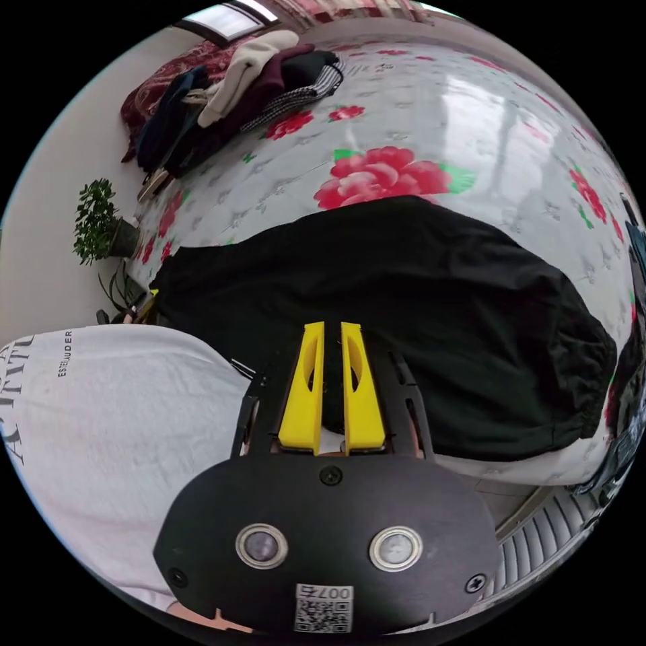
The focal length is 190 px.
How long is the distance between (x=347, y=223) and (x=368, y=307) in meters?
0.102

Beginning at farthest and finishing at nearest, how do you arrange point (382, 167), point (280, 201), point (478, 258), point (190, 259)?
point (190, 259) → point (280, 201) → point (382, 167) → point (478, 258)

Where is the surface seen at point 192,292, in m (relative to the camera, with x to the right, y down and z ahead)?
(-0.263, -0.074, 0.318)

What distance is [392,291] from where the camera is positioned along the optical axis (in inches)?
7.36

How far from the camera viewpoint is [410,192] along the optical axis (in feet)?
0.592

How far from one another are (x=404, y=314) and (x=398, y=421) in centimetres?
14.3

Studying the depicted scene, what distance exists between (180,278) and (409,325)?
0.441 m

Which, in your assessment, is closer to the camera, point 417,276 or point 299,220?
point 417,276

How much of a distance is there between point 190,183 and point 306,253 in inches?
22.53

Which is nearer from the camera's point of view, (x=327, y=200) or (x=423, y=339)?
(x=423, y=339)

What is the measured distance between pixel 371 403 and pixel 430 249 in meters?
0.175

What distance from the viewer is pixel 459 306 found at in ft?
0.528

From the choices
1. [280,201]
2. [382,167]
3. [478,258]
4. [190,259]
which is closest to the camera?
[478,258]

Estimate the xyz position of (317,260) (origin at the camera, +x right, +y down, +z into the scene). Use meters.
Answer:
(-0.007, -0.084, 0.220)

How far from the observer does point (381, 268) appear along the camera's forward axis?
19.0 cm

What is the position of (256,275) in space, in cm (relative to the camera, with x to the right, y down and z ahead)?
(-9.9, -7.9, 26.0)

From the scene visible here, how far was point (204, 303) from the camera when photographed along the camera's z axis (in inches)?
11.95

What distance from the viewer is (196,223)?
1.136ft

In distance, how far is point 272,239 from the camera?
0.245m

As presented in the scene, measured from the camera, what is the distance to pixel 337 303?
0.212m

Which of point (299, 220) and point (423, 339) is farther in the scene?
point (299, 220)

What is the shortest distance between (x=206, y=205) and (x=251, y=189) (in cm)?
15.7

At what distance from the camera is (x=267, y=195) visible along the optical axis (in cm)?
26.3
